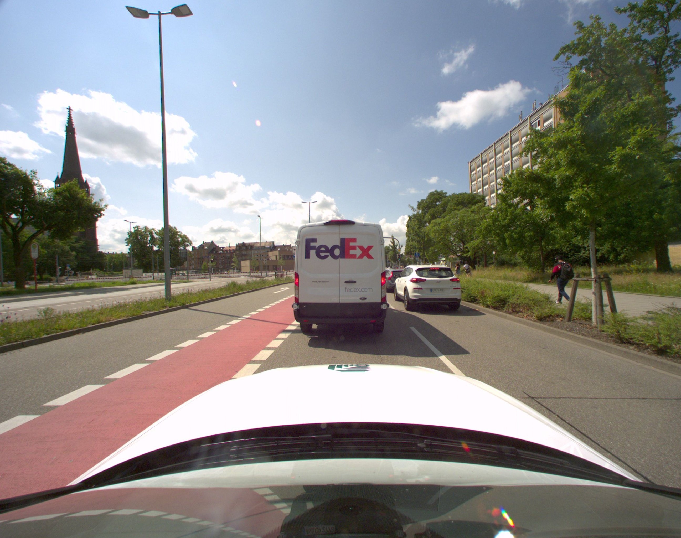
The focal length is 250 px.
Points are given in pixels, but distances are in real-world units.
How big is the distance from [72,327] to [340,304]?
6.66 metres

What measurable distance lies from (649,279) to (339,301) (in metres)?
13.8

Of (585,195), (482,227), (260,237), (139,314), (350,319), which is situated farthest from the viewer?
(260,237)

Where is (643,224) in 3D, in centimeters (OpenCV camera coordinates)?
(1447, -207, 1236)

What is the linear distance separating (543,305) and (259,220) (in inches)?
2067

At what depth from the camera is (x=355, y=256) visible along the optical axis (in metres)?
5.31

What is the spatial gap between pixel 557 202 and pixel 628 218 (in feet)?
38.6

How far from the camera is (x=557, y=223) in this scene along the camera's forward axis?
595 cm

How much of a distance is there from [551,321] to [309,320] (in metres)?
6.10

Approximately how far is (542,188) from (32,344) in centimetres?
1149

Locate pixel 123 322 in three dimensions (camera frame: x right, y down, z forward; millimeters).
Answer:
(-6366, 1551, 7328)

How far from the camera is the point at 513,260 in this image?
162ft

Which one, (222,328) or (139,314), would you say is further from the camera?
(139,314)

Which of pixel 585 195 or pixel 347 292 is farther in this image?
pixel 585 195

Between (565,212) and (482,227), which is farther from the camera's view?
(482,227)

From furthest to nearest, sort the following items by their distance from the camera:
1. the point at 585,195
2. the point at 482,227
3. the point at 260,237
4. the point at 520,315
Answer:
1. the point at 260,237
2. the point at 482,227
3. the point at 520,315
4. the point at 585,195

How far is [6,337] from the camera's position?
206 inches

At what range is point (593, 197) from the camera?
556 centimetres

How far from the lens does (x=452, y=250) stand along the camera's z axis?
103ft

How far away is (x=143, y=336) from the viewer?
19.1ft

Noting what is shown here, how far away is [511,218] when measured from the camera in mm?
16765

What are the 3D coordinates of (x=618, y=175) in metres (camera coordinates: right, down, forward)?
(5.25, -1.74, 4.89)

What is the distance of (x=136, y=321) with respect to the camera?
7.40 metres
